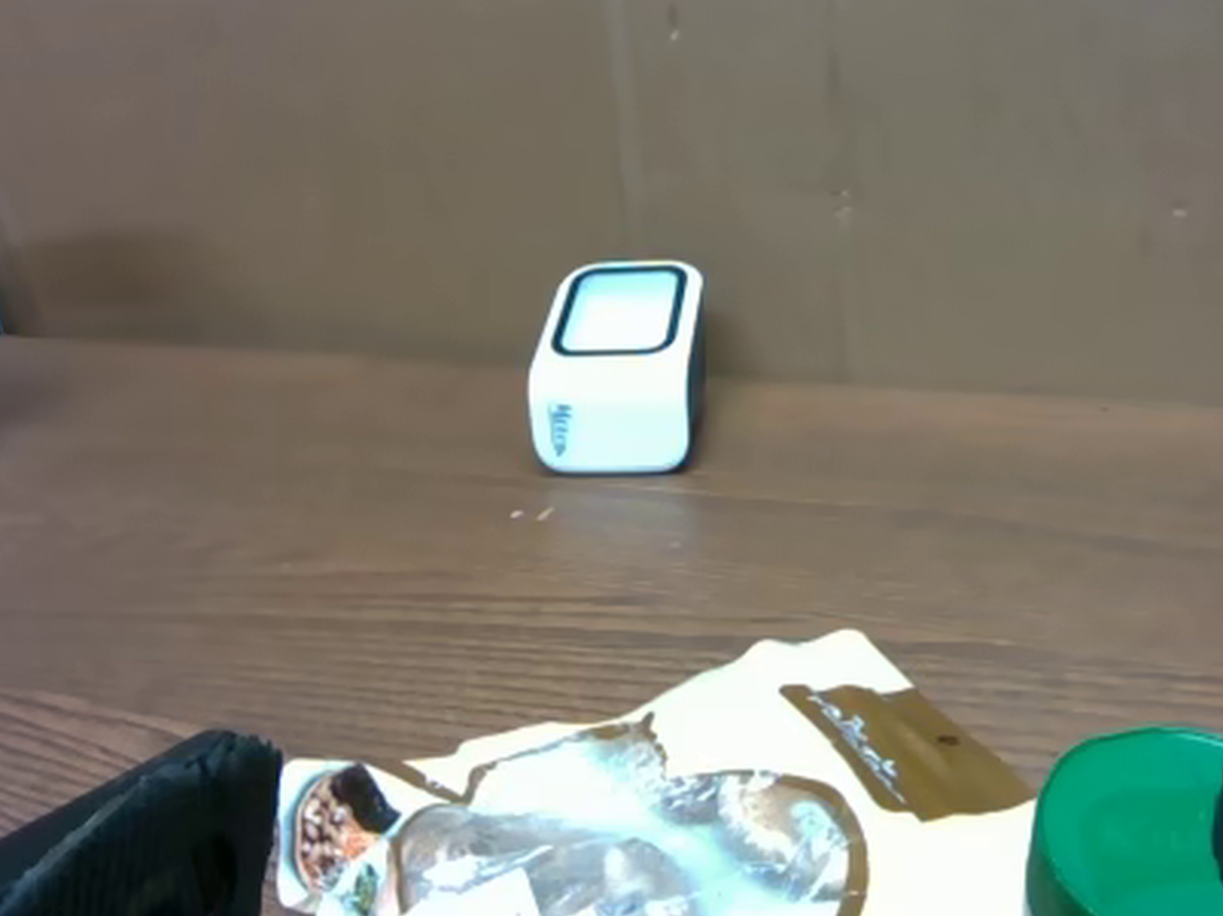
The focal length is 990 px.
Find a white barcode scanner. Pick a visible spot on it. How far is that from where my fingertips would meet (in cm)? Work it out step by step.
Where the fingertips would meet: pixel (746, 788), depth ≈ 9.5 cm
White barcode scanner: pixel (619, 366), depth ≈ 54.6 cm
Ahead = object depth − fingertip depth = 54.6 − 9.5 = 45.1 cm
Right of the fingertips ≈ -7.1 cm
Down from the fingertips ≈ -6.7 cm
Distance = √(ahead² + right² + down²) = √(45.1² + (-7.1)² + (-6.7)²) = 46.1 cm
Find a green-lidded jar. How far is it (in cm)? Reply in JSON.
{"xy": [1157, 862], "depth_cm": 20.3}
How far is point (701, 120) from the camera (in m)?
0.625
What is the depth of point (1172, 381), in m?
0.596
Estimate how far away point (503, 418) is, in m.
0.641
